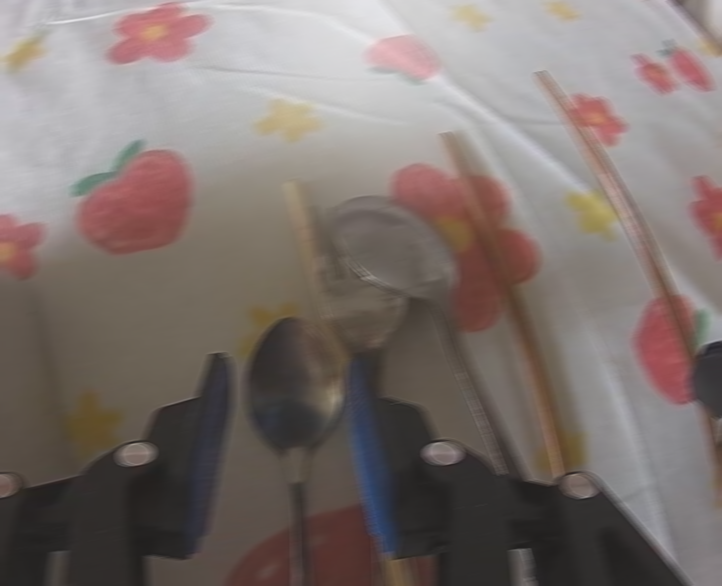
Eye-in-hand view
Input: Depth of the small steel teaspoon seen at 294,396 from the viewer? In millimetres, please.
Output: About 137 mm from the camera.
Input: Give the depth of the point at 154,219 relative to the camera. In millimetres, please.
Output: Roughly 161 mm from the viewpoint.
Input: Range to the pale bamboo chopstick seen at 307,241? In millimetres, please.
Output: Roughly 165 mm.
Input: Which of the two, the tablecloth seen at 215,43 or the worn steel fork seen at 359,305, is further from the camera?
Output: the tablecloth
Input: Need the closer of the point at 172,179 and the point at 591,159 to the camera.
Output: The point at 172,179, I think.
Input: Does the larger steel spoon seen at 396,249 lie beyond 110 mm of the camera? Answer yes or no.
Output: yes
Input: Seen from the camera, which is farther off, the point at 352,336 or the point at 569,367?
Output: The point at 569,367, by depth.
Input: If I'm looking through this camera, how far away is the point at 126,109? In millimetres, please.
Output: Estimated at 177 mm.
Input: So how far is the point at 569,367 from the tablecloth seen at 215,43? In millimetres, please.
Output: I get 218 mm.
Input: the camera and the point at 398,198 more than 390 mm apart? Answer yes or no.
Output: no
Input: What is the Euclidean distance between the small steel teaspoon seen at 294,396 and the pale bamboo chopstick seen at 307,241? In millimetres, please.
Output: Roughly 57 mm.
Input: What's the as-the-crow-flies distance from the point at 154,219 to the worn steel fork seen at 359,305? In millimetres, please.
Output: roughly 86 mm
